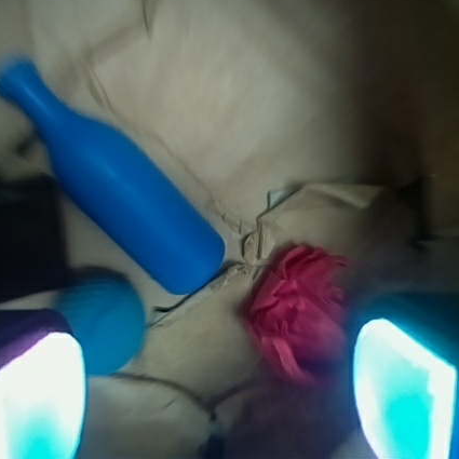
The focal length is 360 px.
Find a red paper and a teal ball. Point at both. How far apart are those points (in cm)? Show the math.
Red paper: pixel (297, 308), depth ≈ 15.0 cm
Teal ball: pixel (103, 319), depth ≈ 13.8 cm
Offset in the image plane ≈ 7.9 cm
Depth offset = 15.0 - 13.8 = 1.2 cm
Straight-line distance = √(offset in the image plane² + depth offset²) = √(7.9² + 1.2²) = 8.0 cm
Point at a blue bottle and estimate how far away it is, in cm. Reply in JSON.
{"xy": [117, 196], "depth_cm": 13.3}
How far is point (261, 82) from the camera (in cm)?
15.9
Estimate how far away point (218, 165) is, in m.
0.164
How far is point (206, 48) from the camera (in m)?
0.150
